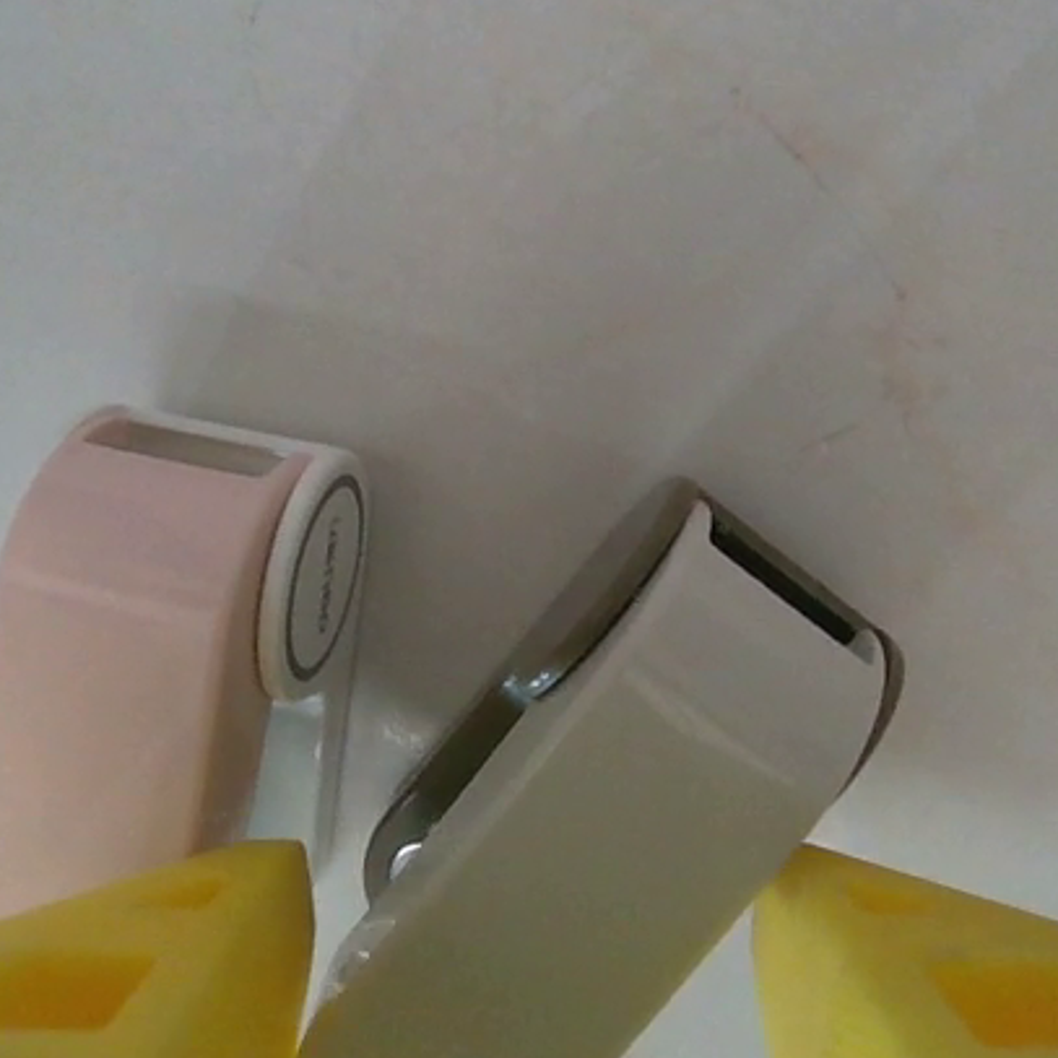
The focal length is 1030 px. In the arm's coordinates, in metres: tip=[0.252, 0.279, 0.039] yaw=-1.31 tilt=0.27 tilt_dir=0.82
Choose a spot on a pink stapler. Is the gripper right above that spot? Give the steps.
Pink stapler: pixel (120, 682)
Spot straight below the gripper: (534, 890)
Gap right in the image ~ -0.035 m
Gap up in the image ~ 0.021 m
Image right, in the arm's axes = (cos(yaw), sin(yaw)) = (cos(-1.31), sin(-1.31)) = (0.258, -0.966)
Image up, in the arm's axes = (-sin(yaw), cos(yaw)) = (0.966, 0.258)
Move = gap right * image right + gap up * image up = -0.035 * (0.258, -0.966) + 0.021 * (0.966, 0.258) = (0.011, 0.039) m
Goal = tip + move = (0.252, 0.279) + (0.011, 0.039) = (0.263, 0.318) m
Distance to move = sqrt(0.011**2 + 0.039**2) = 0.041 m
Lined up (within 0.02 m)? 0.041 >= 0.02, so no
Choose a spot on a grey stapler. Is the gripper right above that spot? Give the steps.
Grey stapler: pixel (606, 866)
Spot straight below the gripper: (534, 890)
Gap right in the image ~ 0.006 m
Gap up in the image ~ 0.009 m
Image right, in the arm's axes = (cos(yaw), sin(yaw)) = (cos(-1.31), sin(-1.31)) = (0.258, -0.966)
Image up, in the arm's axes = (-sin(yaw), cos(yaw)) = (0.966, 0.258)
Move = gap right * image right + gap up * image up = 0.006 * (0.258, -0.966) + 0.009 * (0.966, 0.258) = (0.010, -0.003) m
Goal = tip + move = (0.252, 0.279) + (0.010, -0.003) = (0.262, 0.276) m
Distance to move = sqrt(0.010**2 + (-0.003)**2) = 0.010 m
Lined up (within 0.02 m)? 0.010 < 0.02, so yes
